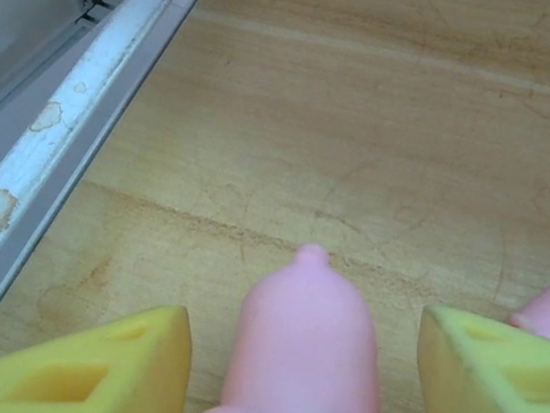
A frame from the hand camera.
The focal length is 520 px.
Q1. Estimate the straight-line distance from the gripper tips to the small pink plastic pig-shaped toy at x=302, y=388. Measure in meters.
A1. 0.014

